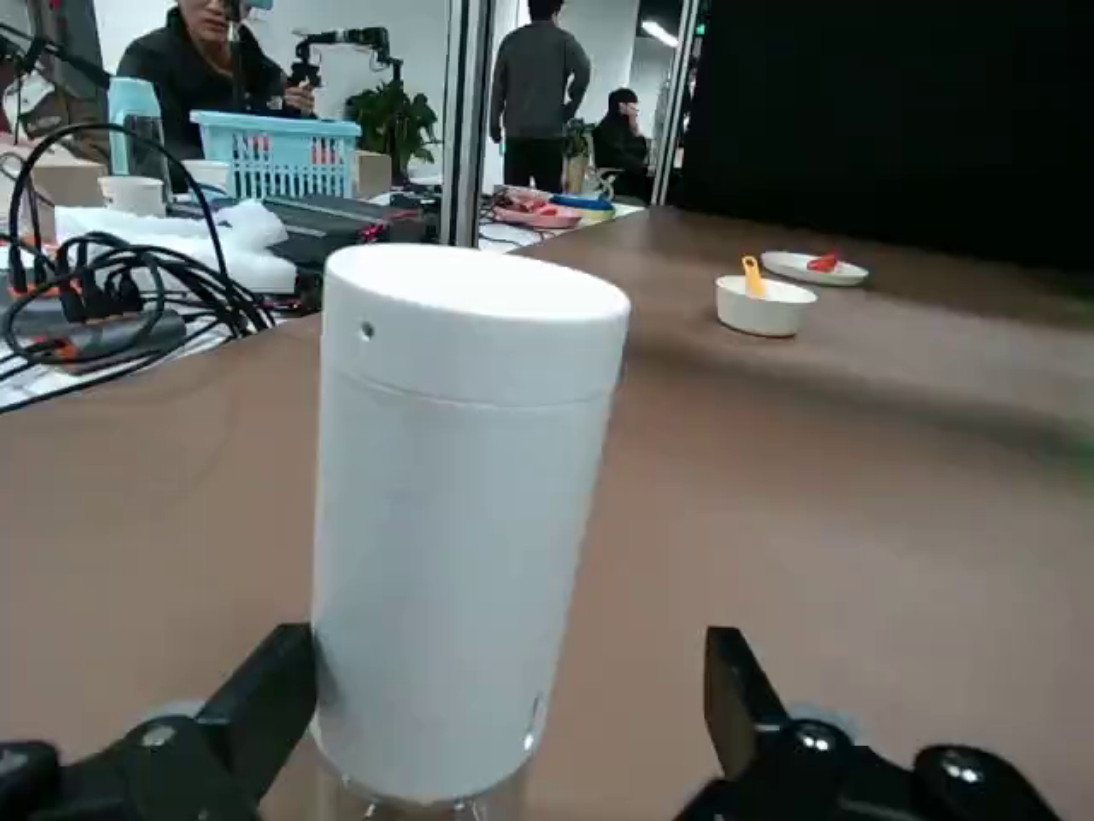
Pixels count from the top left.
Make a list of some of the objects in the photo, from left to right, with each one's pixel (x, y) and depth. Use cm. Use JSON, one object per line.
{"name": "cardboard box", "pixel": [67, 180], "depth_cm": 81.0}
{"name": "blue water bottle", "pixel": [134, 106], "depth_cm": 96.3}
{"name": "white paper cup", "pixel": [137, 195], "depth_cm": 80.0}
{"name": "white paper cup", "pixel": [204, 171], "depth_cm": 105.5}
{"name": "blue plastic basket", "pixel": [267, 156], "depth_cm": 114.8}
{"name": "cardboard box", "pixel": [371, 171], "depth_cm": 143.8}
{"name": "white cylindrical bottle", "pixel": [467, 394], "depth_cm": 11.1}
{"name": "pink plate", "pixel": [559, 218], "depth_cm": 138.3}
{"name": "orange spoon", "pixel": [754, 283], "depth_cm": 82.8}
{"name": "white bowl", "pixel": [780, 313], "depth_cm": 75.5}
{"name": "white plate", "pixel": [792, 265], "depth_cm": 117.9}
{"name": "red strawberry", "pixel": [824, 264], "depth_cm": 116.5}

